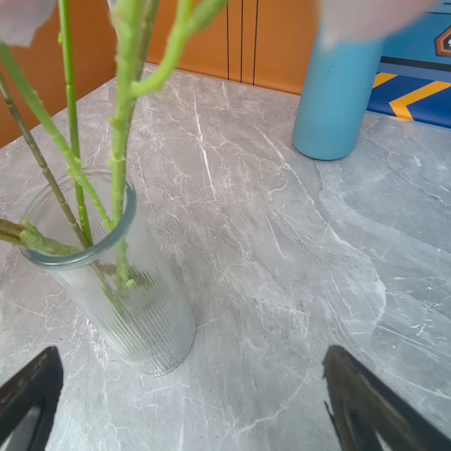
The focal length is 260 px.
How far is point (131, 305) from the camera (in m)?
0.179
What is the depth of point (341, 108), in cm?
36.8
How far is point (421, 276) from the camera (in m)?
0.300
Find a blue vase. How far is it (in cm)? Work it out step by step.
Position in the image: (341, 71)
Endpoints: (303, 88), (367, 103)
Apparent span = sqrt((367 - 303)^2 + (103 - 88)^2) = 66 px
True span: about 8.9 cm
Depth = focal length * true span / apparent span = 260 * 8.9 / 66 = 35.1 cm
